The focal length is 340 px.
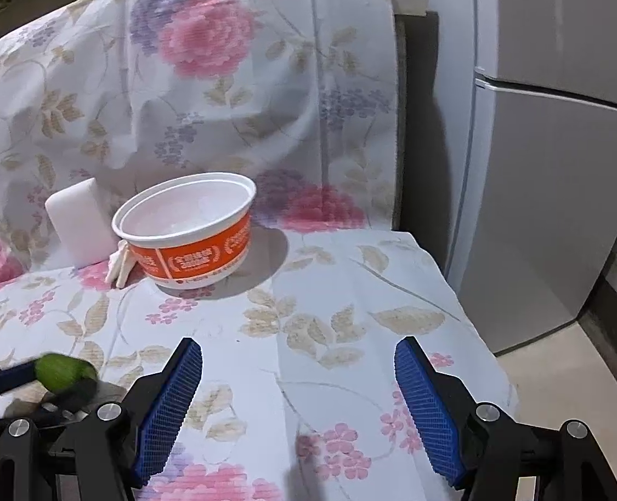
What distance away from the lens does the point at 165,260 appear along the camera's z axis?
0.274 meters

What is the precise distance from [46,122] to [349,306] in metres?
0.402

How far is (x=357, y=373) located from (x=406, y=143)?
0.454m

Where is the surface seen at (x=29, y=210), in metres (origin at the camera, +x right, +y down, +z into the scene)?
(-0.373, -0.057, 0.339)

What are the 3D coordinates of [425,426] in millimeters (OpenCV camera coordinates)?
(34, 50, 83)

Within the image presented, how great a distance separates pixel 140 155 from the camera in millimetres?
349

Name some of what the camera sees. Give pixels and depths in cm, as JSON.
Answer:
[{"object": "grey fridge", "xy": [562, 104], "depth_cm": 34.2}]

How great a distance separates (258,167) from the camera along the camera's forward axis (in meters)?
0.377

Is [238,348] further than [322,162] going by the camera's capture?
No

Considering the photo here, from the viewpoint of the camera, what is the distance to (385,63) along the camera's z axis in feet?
1.043

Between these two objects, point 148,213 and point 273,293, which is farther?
point 148,213

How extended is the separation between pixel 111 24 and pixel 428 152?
1.654ft

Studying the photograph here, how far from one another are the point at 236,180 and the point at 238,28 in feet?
0.568

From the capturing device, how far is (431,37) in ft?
1.388

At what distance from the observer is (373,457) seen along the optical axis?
16.6 cm

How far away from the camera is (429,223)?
22.53 inches

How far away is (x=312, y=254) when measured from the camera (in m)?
0.343

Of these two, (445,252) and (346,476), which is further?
(445,252)
